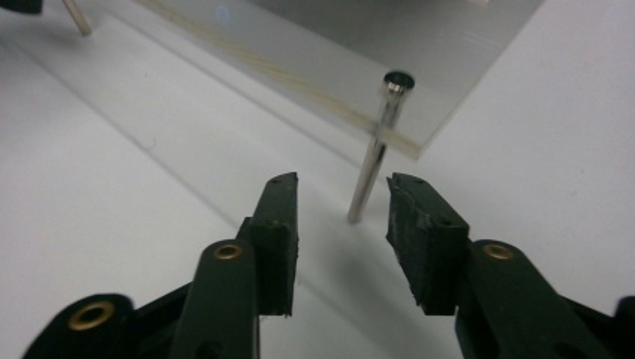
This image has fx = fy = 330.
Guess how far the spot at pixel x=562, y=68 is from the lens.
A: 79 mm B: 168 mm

B

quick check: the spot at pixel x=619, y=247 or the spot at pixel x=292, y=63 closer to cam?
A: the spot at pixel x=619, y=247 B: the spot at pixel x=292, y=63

A

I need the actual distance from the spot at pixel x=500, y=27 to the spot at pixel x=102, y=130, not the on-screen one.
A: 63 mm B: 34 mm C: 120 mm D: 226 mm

D

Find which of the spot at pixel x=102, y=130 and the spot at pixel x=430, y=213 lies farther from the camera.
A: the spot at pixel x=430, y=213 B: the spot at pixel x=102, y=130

B

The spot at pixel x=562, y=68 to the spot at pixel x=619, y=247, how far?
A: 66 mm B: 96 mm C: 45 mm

B

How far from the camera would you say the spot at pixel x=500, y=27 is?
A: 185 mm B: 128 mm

A

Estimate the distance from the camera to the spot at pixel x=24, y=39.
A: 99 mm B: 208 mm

B

